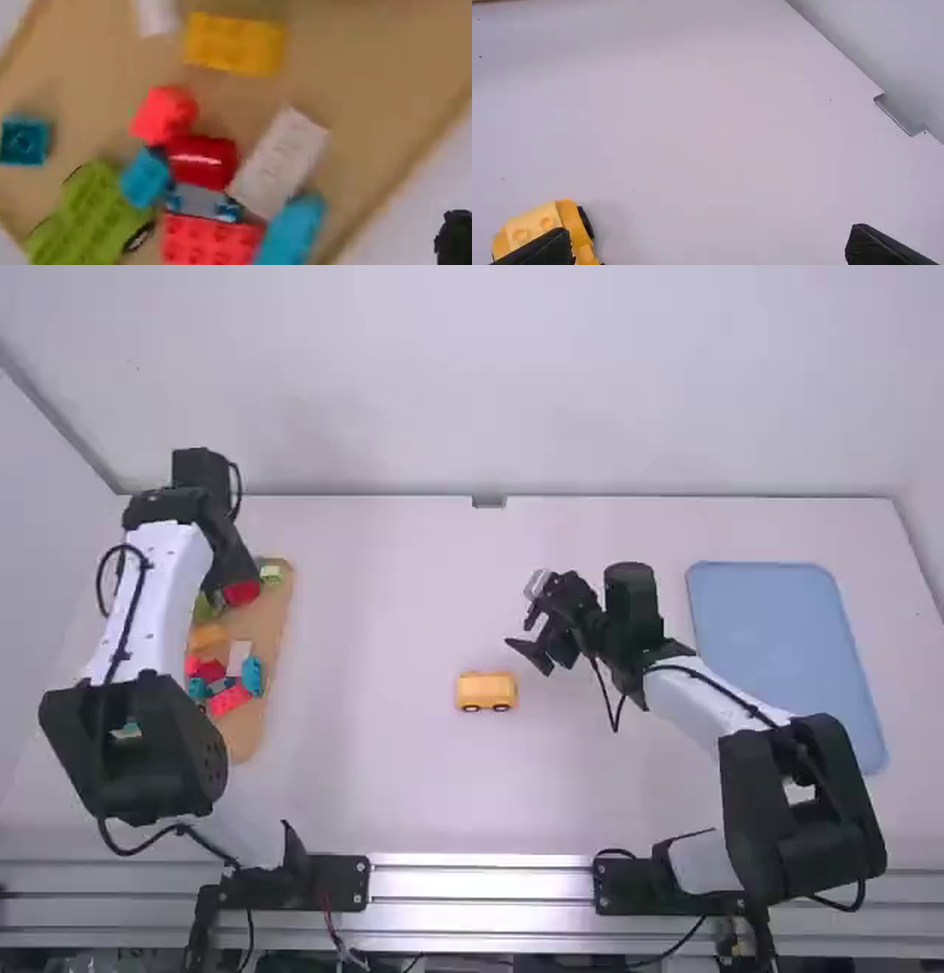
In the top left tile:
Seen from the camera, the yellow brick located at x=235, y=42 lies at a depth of 29.0 centimeters.
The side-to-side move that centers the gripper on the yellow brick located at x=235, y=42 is 2.1 centimeters to the right.
